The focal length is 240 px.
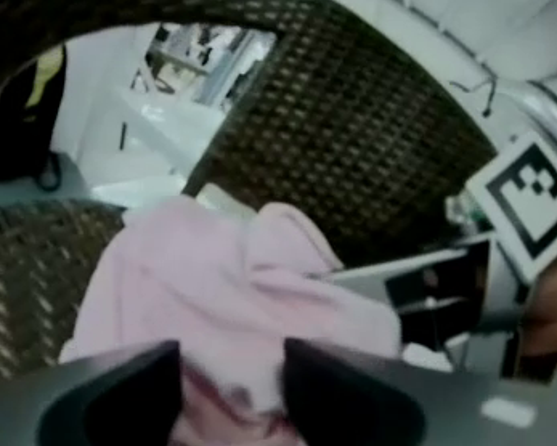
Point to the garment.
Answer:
[239,278]

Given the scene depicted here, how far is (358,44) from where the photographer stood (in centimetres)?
22.9

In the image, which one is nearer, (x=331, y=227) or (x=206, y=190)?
(x=206, y=190)

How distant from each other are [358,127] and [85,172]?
0.898 m

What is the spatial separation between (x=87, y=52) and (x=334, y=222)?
2.506 ft

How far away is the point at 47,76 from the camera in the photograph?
37.0cm

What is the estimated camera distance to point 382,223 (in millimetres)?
292

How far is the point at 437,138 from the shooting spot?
0.266 meters

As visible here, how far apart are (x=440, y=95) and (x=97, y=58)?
80.3 cm

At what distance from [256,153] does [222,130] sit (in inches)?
1.65

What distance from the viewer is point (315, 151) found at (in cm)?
25.7

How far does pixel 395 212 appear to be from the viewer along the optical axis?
28.9cm

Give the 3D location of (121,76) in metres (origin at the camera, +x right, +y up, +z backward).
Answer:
(-0.447, 0.443, -0.553)

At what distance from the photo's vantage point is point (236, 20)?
7.27 inches

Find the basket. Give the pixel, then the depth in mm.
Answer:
(360, 116), 252 mm

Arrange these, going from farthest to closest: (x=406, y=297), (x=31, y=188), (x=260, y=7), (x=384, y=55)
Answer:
1. (x=31, y=188)
2. (x=384, y=55)
3. (x=260, y=7)
4. (x=406, y=297)

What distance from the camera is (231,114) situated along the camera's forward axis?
0.229m

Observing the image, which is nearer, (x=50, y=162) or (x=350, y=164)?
(x=350, y=164)

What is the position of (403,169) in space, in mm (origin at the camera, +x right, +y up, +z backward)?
(148, 62, -274)
